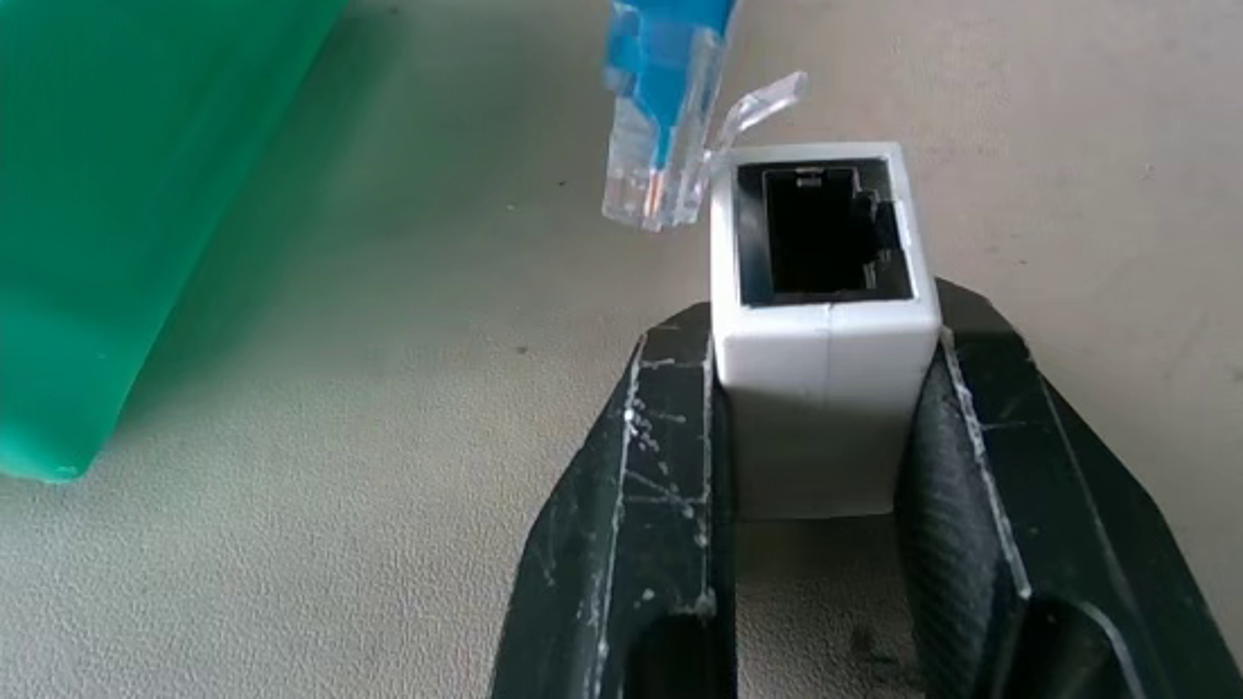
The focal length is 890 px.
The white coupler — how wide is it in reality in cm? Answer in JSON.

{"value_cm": 1.7}

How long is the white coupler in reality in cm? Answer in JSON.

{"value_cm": 3.5}

